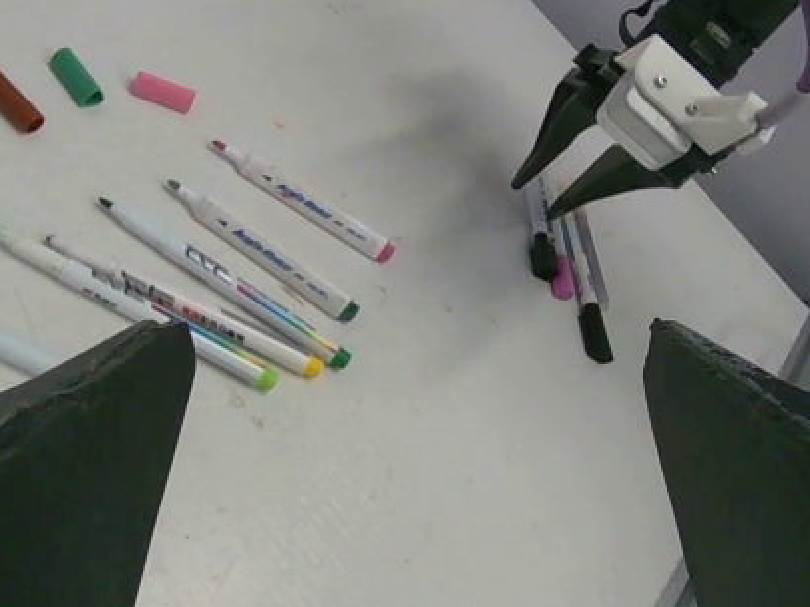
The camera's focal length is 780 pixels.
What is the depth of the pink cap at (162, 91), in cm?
37.7
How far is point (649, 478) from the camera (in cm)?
45.0
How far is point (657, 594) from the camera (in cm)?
40.1
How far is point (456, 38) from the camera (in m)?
0.644
